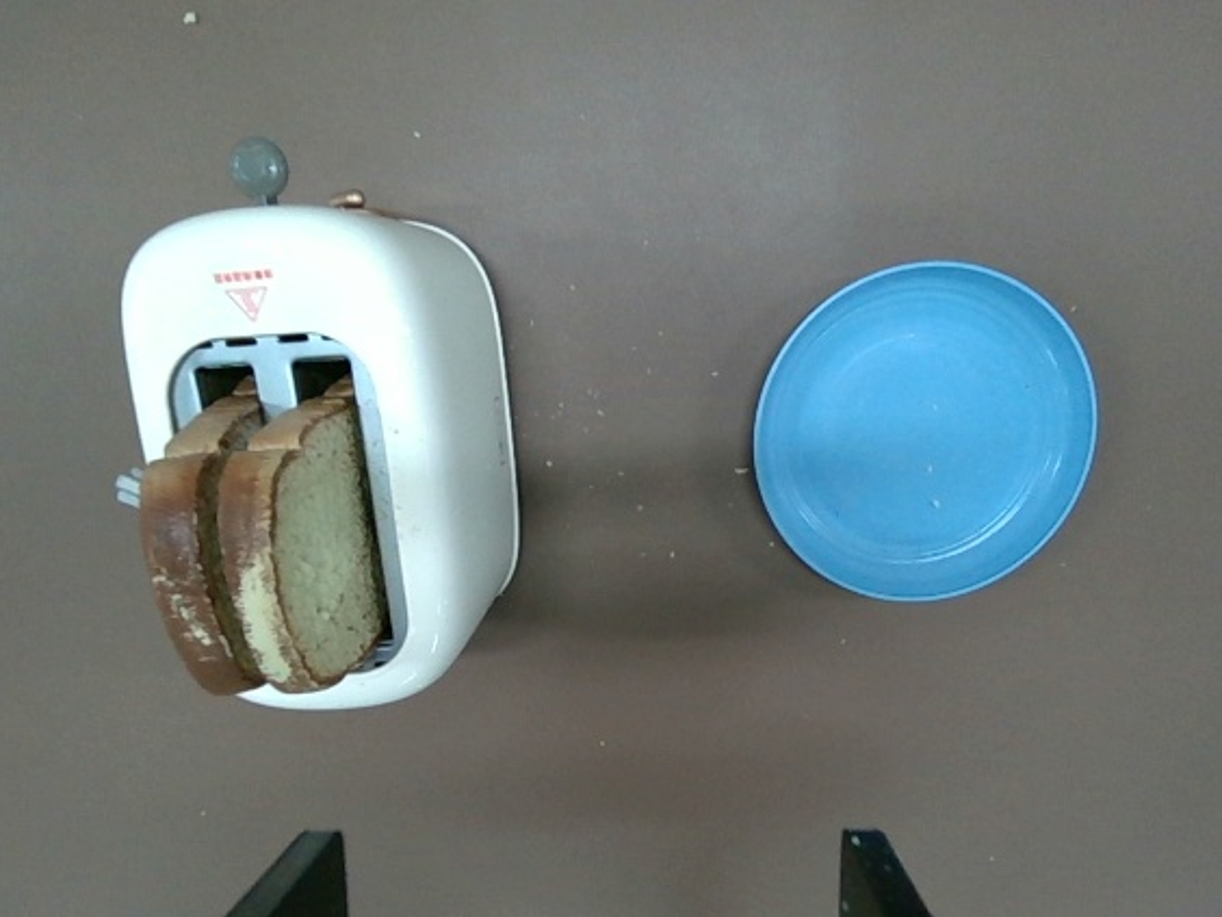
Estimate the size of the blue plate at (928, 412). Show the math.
Physical size ≈ 19.7 cm
Opposite edges: (757, 431), (1095, 431)
Size in pixels = 1095 - 757 = 338 px
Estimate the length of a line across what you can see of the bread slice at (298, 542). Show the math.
Physical size ≈ 10.5 cm
Opposite edges: (279, 417), (320, 687)
Size in pixels = √((320 - 279)² + (687 - 417)²) = 273 px
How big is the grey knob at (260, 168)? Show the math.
Physical size ≈ 2.2 cm
Opposite edges: (241, 189), (279, 150)
Size in pixels = √((279 - 241)² + (189 - 150)²) = 54 px
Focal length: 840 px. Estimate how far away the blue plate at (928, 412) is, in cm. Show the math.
Distance = focal length · physical size / size in pixels = 840 · 19.7 / 338 = 49.0 cm
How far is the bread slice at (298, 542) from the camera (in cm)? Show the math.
Distance = focal length · physical size / size in pixels = 840 · 10.5 / 273 = 32.3 cm
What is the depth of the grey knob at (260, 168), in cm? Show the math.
Distance = focal length · physical size / size in pixels = 840 · 2.2 / 54 = 34.2 cm
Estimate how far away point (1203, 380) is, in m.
0.497
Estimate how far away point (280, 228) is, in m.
0.332
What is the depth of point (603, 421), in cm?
50.9
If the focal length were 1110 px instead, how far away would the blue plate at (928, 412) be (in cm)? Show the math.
Distance = focal length · physical size / size in pixels = 1110 · 19.7 / 338 = 64.7 cm
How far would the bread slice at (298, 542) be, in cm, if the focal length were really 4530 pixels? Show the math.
Distance = focal length · physical size / size in pixels = 4530 · 10.5 / 273 = 174.2 cm
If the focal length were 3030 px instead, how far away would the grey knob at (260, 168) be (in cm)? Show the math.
Distance = focal length · physical size / size in pixels = 3030 · 2.2 / 54 = 123.4 cm
